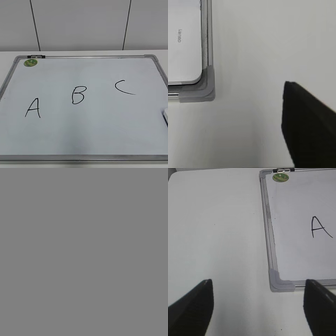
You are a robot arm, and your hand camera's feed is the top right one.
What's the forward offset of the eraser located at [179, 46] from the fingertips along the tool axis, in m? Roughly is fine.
0.24 m

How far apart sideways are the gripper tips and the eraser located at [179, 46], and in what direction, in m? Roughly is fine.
left: 0.05 m

